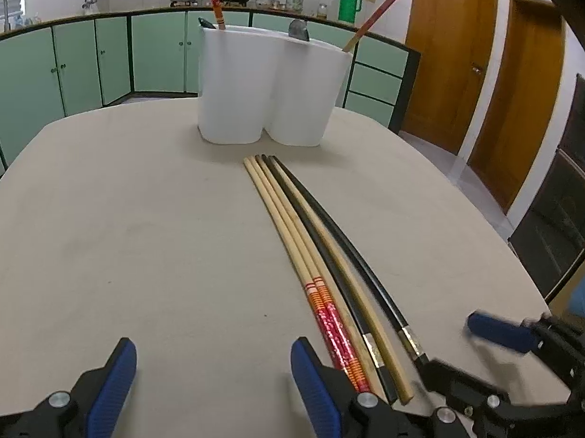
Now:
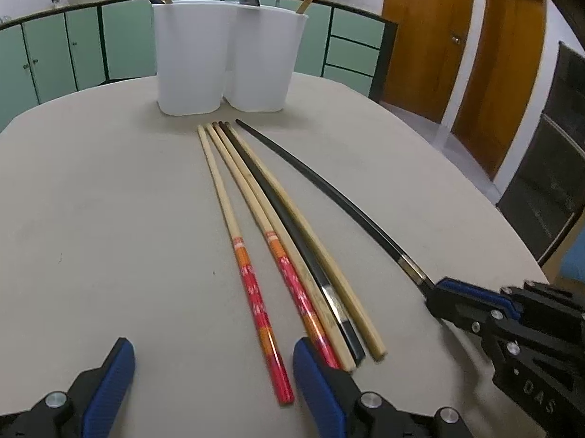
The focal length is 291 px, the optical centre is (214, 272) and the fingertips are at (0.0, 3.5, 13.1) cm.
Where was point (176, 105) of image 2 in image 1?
[218, 133]
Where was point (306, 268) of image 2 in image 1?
[350, 315]
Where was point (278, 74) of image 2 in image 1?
[320, 110]
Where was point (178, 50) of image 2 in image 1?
[228, 78]
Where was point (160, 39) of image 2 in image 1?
[209, 65]
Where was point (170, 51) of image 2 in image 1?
[218, 78]
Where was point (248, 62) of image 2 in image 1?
[293, 96]
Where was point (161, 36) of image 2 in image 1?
[211, 62]
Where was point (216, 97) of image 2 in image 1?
[258, 128]
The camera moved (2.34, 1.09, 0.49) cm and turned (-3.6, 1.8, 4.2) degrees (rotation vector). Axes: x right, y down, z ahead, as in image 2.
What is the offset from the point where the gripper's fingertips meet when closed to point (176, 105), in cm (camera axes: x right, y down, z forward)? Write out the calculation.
Match in image 1: (218, 133)
Lens distortion: too large to triangulate
Estimated depth ~ 25.4 cm
Right of the camera ~ -3.8 cm
Down from the camera ~ -16.6 cm
From the fingertips = (right, down, depth) - fingertips = (-3.8, -16.6, 25.4) - (0.0, 3.5, 13.1) = (-3.8, -20.1, 12.3) cm
Between the fingers? no
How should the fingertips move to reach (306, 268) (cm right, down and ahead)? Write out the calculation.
Match in image 1: (350, 315)
Lens distortion: too large to triangulate
Estimated depth ~ 14.4 cm
Right of the camera = (x - centre x) * depth / focal length = (306 - 214) * 14.4 / 291 = 4.6 cm
Down from the camera = (y - centre y) * depth / focal length = (268 - 272) * 14.4 / 291 = -0.2 cm
From the fingertips = (right, down, depth) - fingertips = (4.6, -0.2, 14.4) - (0.0, 3.5, 13.1) = (4.6, -3.7, 1.3) cm
Between the fingers? no
